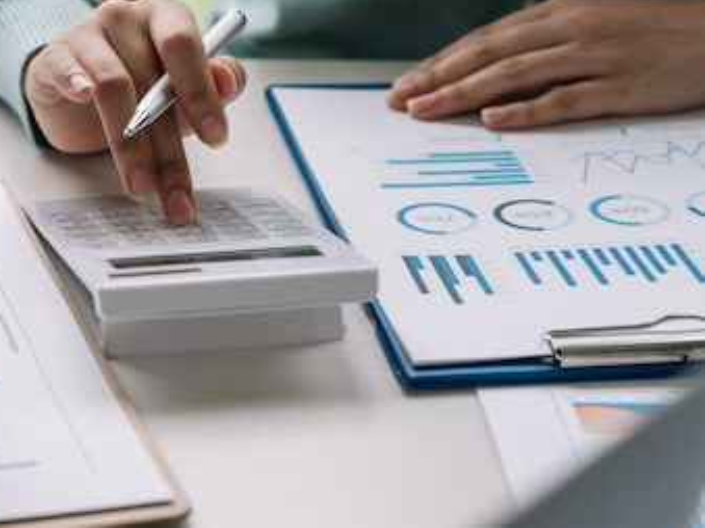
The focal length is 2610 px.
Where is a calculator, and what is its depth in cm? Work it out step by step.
Pixel: (202, 254)
Edge pixels: (36, 229), (377, 271)
Span in pixels = sqrt((377 - 36)^2 + (271 - 229)^2) = 344 px
Real span ≈ 18.0 cm
Depth = focal length * real span / span in pixels = 2610 * 18.0 / 344 = 136.6 cm
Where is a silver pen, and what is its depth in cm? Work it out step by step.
Pixel: (165, 84)
Edge pixels: (125, 136), (240, 11)
Span in pixels = sqrt((240 - 125)^2 + (136 - 11)^2) = 170 px
Real span ≈ 9.7 cm
Depth = focal length * real span / span in pixels = 2610 * 9.7 / 170 = 148.9 cm
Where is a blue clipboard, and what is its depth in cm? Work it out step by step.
Pixel: (387, 329)
Edge pixels: (267, 100), (566, 383)
Span in pixels = sqrt((566 - 267)^2 + (383 - 100)^2) = 412 px
Real span ≈ 20.6 cm
Depth = focal length * real span / span in pixels = 2610 * 20.6 / 412 = 130.5 cm
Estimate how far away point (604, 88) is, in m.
1.621
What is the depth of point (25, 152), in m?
1.589
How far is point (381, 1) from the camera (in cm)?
190.6
